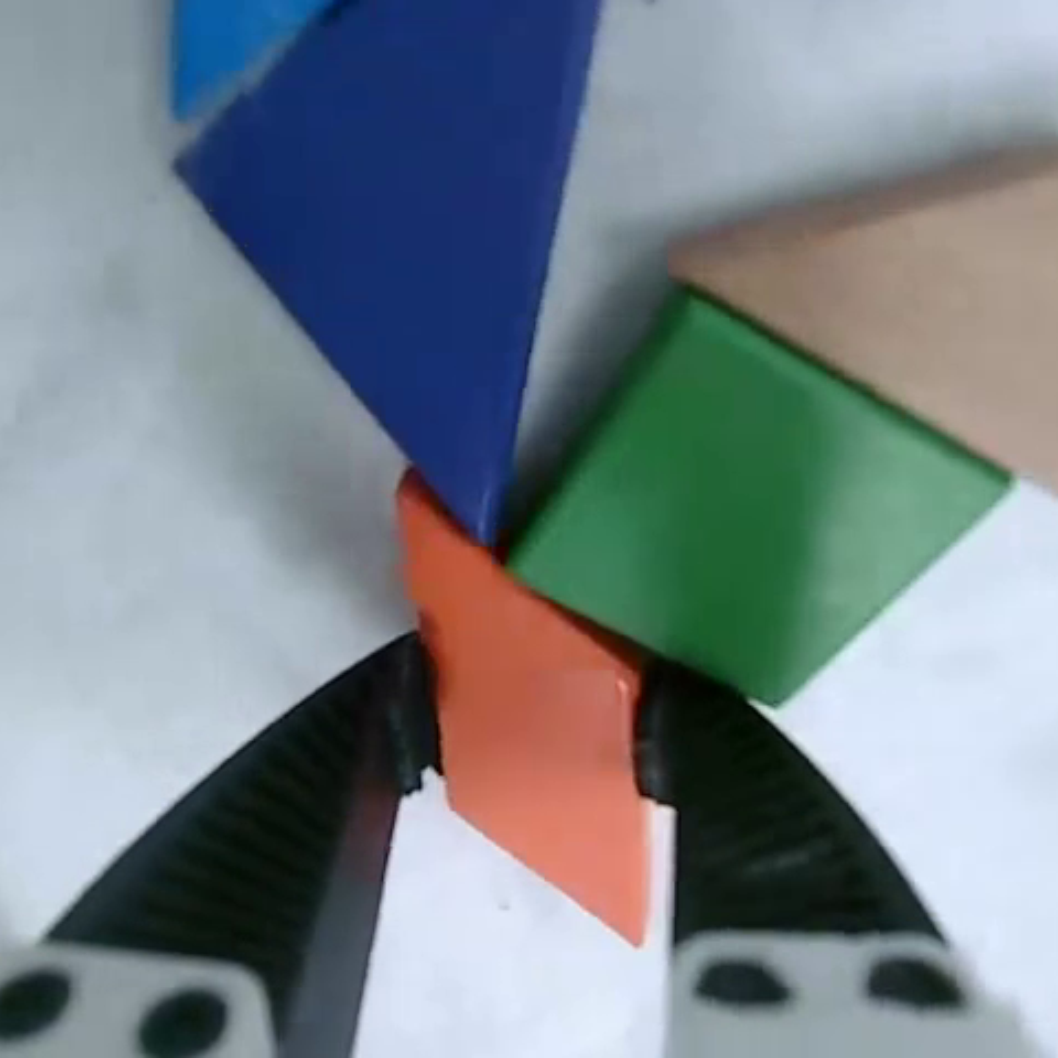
### Which is horizontally closer to the left edge of the image, the green square or the dark blue triangle near x=386, y=177?
the dark blue triangle

### Which direction, as seen by the camera, would carry the tan wooden triangle near x=955, y=287 away from the green square rather than toward it: left or right?
right

### From which side of the photo should a sideways-moving cover start so that the dark blue triangle near x=386, y=177 stays visible longer than the tan wooden triangle near x=955, y=287, right or left?
right

